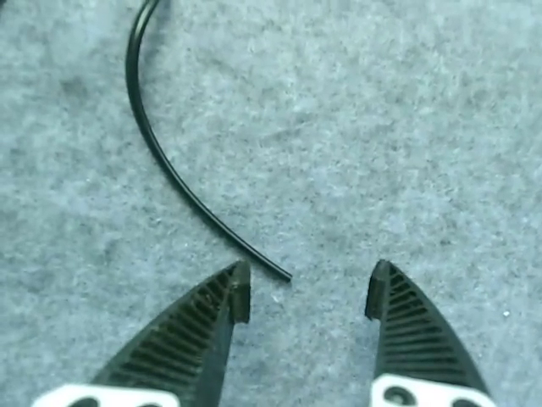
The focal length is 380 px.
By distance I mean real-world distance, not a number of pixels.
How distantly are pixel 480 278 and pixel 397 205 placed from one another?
0.132ft

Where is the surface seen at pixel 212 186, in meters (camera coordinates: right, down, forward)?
(-0.024, -0.006, 0.134)

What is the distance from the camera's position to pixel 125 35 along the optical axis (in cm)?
13.4

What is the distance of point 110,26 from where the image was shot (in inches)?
5.25

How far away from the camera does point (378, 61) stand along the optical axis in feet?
0.462

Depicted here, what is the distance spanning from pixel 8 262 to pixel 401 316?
0.126 meters

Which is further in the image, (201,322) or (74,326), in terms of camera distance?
(74,326)

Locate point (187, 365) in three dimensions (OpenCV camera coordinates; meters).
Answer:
(-0.020, 0.036, 0.084)

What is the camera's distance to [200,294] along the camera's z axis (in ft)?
0.350

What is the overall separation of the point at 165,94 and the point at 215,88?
1.7 cm

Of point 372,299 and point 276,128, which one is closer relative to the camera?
point 372,299

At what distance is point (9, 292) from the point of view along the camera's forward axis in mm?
127

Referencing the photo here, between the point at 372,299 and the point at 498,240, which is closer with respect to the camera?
the point at 372,299

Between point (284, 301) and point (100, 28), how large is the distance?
0.115 metres

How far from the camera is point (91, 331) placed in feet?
0.423

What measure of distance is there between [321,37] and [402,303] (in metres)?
0.096

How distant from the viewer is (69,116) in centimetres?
13.1

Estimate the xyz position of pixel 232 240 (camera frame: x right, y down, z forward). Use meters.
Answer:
(-0.016, 0.012, 0.131)

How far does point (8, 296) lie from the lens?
0.127m

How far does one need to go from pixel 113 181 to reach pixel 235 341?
0.069m

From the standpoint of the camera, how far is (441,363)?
0.084 m
